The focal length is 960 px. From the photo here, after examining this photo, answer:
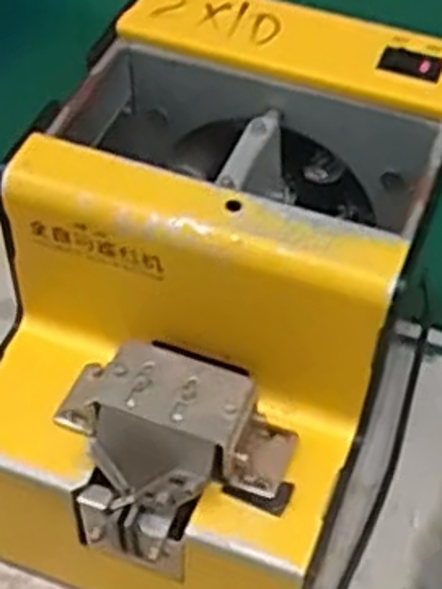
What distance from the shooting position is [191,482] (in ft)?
0.934

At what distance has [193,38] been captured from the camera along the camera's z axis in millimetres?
333

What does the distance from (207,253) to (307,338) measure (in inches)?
1.59

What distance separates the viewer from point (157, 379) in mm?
288

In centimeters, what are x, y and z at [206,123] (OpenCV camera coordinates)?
(-0.5, -6.2, 35.1)

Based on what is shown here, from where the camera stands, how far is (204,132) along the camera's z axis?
35.6cm

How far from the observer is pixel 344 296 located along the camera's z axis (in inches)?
10.64

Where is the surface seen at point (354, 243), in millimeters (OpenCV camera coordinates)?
(37, -14, 270)

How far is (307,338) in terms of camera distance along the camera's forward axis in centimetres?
28.9

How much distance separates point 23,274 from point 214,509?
100 mm

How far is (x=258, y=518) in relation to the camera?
11.36 inches

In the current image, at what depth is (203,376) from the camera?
29.0 cm

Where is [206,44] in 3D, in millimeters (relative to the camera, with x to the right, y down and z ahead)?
(-5, -85, 333)

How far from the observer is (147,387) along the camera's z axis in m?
0.287

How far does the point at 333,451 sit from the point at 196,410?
0.157ft

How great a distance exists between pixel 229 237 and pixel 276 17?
107mm
